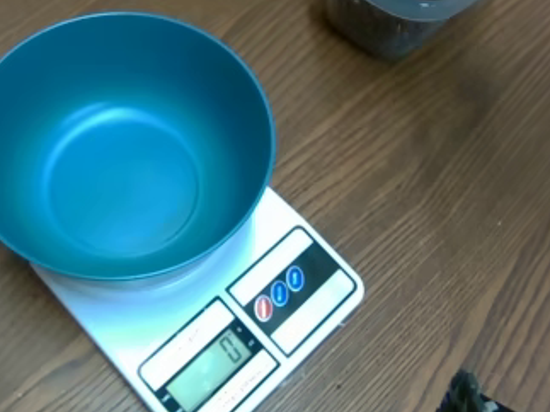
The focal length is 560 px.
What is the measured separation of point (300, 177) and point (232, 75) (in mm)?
112

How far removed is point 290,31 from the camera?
47.7 cm

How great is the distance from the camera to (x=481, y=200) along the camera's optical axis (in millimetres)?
432

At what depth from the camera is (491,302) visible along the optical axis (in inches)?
15.54

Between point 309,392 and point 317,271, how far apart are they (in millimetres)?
75

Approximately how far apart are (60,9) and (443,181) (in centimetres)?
33.8

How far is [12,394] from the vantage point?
1.012 feet

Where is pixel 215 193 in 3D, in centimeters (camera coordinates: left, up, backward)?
(3.8, 0.8, -34.1)

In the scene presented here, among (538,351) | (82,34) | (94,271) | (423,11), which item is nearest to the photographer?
(94,271)

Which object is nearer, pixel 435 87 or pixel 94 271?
pixel 94 271

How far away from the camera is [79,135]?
0.350 m

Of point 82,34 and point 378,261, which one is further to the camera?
point 378,261

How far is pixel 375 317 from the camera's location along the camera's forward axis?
14.74 inches

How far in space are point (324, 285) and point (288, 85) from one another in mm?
173

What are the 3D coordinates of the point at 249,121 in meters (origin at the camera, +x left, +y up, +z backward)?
(0.016, 0.048, -0.323)

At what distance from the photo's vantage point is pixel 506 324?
38.9 centimetres

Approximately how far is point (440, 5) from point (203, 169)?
205 mm

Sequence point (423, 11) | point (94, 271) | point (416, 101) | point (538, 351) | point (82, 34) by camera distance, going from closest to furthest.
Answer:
point (94, 271) → point (82, 34) → point (538, 351) → point (423, 11) → point (416, 101)

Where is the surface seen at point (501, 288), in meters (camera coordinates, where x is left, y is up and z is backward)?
(-0.149, -0.056, -0.401)

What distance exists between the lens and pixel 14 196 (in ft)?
0.996

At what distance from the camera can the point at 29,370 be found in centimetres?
31.6

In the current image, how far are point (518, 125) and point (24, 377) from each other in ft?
1.339

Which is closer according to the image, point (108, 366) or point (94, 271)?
point (94, 271)
